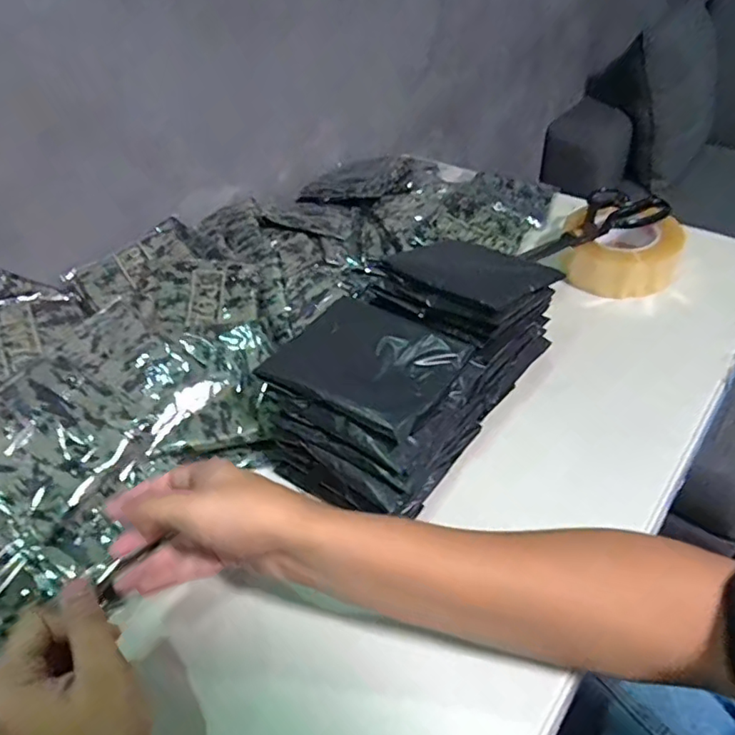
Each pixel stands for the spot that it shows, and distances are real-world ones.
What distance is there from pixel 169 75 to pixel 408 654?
639 mm

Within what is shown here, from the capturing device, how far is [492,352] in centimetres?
47.7

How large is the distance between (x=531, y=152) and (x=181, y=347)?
113.0 centimetres

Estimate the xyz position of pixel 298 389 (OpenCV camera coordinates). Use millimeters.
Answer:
(-54, 18, 435)

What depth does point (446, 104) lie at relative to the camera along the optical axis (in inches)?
40.22

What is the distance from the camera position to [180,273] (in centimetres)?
58.6

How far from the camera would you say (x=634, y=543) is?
342 millimetres

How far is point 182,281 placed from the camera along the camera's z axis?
58.2 centimetres

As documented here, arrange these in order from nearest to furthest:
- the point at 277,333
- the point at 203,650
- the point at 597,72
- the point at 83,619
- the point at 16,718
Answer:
the point at 16,718 → the point at 83,619 → the point at 203,650 → the point at 277,333 → the point at 597,72

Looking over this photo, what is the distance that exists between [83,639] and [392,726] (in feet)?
0.65

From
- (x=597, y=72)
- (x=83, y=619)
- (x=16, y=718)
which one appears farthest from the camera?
(x=597, y=72)

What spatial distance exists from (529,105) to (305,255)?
0.95 m

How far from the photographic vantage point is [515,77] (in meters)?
1.25

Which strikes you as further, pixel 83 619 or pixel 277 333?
pixel 277 333

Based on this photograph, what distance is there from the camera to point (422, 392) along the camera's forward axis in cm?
43.5

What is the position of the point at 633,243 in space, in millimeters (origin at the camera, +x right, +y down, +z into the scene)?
(335, -156, 700)

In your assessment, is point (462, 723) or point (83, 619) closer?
point (83, 619)

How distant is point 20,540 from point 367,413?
284 millimetres

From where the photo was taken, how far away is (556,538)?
1.138ft

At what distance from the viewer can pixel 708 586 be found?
31.4 cm

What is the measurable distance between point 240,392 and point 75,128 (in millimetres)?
345

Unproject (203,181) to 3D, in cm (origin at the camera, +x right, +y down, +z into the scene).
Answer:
(-20.6, -23.4, 69.9)

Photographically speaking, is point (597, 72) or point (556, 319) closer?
point (556, 319)
